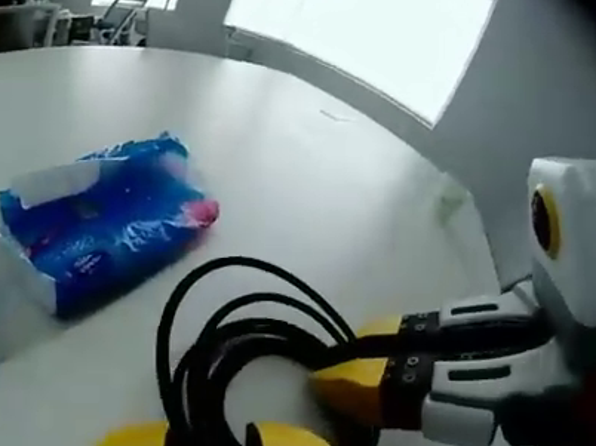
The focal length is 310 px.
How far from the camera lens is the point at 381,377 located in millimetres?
119

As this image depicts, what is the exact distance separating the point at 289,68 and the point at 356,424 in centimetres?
247.0

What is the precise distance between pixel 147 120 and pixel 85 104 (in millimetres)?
94

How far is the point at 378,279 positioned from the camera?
0.270 metres

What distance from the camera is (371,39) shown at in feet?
6.371

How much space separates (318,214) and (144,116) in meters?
0.238

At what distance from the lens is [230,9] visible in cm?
237.9

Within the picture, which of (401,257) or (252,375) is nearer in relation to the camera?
(252,375)

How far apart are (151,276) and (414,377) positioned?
0.479 feet

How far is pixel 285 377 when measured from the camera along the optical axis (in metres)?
0.153

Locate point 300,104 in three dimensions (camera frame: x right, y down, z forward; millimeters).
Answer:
(17, -296, 749)

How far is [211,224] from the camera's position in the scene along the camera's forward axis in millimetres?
210

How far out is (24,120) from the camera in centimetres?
23.7

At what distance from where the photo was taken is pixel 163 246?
0.168m

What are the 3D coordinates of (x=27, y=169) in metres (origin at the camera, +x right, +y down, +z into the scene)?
(-0.211, -0.055, 0.183)

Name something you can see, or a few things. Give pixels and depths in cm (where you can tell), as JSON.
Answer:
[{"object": "white table", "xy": [331, 181], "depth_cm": 39.9}, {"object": "blue tissue pack", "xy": [108, 218], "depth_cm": 14.9}, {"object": "black coiled cable", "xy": [212, 344]}]

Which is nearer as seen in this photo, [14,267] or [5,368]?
[5,368]

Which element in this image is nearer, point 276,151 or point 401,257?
point 401,257
